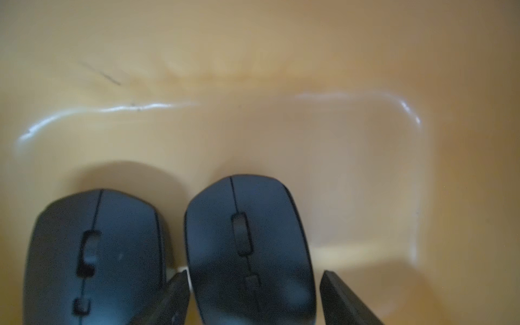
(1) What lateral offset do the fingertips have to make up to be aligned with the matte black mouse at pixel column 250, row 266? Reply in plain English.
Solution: Best guess: 3 millimetres left.
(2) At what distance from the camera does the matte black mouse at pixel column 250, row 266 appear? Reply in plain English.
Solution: Roughly 82 millimetres.
